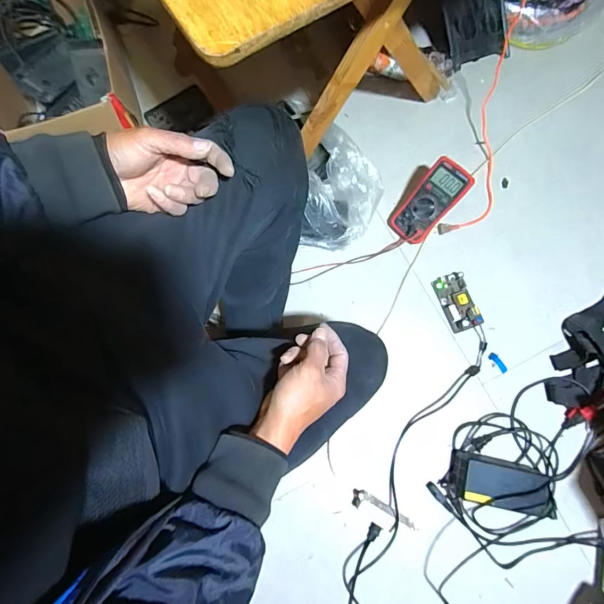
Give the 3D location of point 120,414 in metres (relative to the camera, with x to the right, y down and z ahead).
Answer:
(-0.158, 0.097, 0.341)

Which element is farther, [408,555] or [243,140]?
[408,555]

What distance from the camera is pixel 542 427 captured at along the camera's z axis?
0.80 m

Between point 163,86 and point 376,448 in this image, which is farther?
point 163,86

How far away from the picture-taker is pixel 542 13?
3.168 feet

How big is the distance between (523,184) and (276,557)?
3.267 feet

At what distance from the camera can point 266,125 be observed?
1.575 ft

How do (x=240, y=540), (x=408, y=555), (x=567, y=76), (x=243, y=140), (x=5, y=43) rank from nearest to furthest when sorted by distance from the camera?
(x=240, y=540) < (x=243, y=140) < (x=408, y=555) < (x=5, y=43) < (x=567, y=76)

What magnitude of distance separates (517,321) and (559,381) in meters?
0.15

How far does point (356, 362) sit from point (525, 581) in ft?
2.00

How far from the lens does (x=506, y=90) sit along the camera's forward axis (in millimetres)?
962

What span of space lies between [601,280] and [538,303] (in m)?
0.15

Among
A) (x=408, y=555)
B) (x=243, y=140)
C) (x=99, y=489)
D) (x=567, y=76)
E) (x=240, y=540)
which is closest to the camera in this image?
(x=99, y=489)

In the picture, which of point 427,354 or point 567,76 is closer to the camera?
point 427,354

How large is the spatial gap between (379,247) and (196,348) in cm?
59.2

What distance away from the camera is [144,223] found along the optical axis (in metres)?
0.44

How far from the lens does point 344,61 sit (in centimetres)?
65.5

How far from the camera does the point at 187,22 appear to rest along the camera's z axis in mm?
391

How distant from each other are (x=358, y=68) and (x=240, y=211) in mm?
386

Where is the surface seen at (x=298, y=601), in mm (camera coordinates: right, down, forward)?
(-7, 582, 765)

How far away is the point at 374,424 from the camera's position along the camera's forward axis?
2.734ft

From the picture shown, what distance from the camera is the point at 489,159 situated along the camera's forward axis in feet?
3.08

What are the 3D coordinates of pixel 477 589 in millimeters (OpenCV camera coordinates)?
(338, 553, 755)
